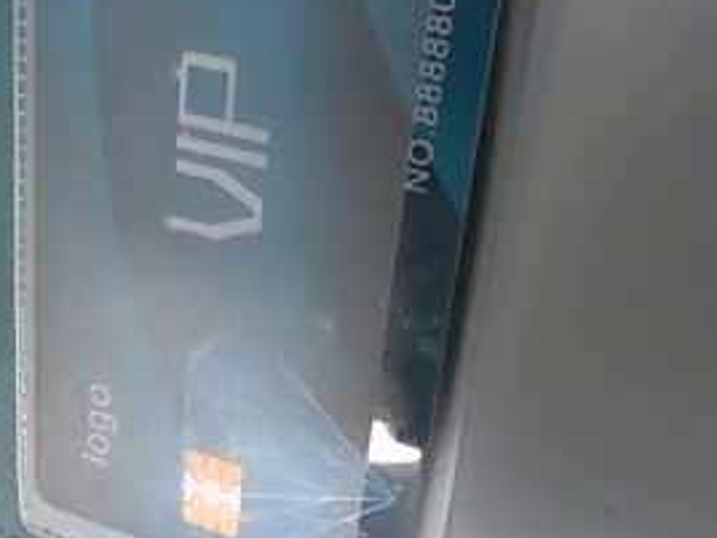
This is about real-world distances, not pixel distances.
point-to-point distance pixel [349, 127]–pixel [172, 38]	23 millimetres
3D dist pixel [453, 317] to pixel [493, 405]	12 millimetres
point-to-point distance pixel [504, 311]–pixel [592, 132]	19 millimetres
pixel [349, 127] camera depth	107 millimetres
pixel [603, 151] z-depth	86 millimetres
nearest pick (pixel [592, 132], pixel [172, 38])	pixel [592, 132]
range to pixel [504, 311]	96 millimetres
